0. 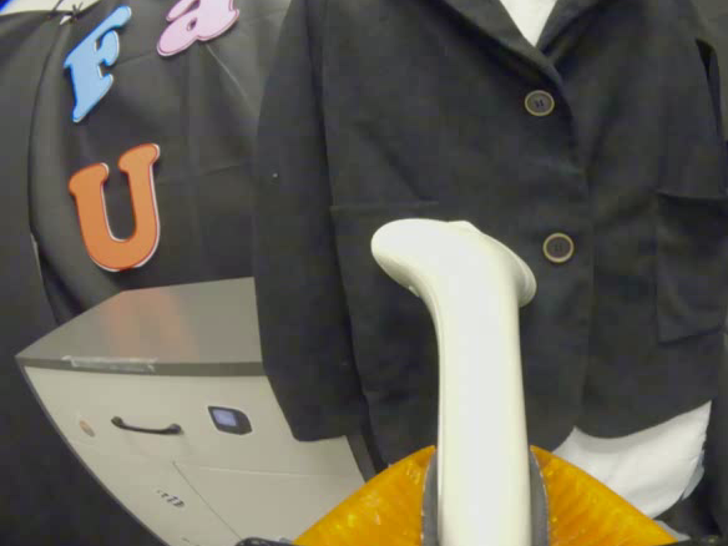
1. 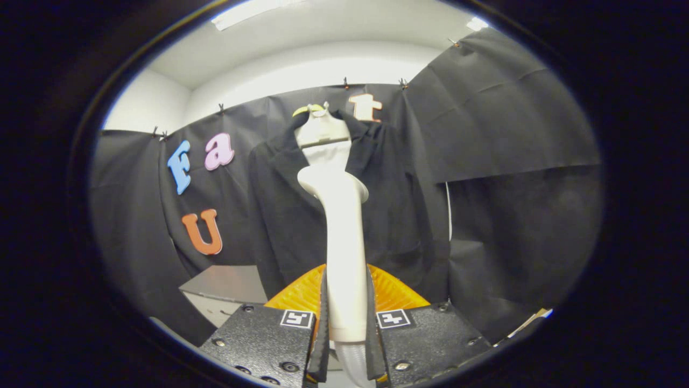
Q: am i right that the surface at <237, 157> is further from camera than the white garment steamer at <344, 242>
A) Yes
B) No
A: A
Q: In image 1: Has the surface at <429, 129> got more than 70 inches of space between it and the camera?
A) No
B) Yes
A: A
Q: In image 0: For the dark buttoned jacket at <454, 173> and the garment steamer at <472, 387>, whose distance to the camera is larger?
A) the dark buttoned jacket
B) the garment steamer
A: A
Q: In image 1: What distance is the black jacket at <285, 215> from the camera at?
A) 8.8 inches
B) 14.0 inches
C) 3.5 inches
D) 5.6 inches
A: B
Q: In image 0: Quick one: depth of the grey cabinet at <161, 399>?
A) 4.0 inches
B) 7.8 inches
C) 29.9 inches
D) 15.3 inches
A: D
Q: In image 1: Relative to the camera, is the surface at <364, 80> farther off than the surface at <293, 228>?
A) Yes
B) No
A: A
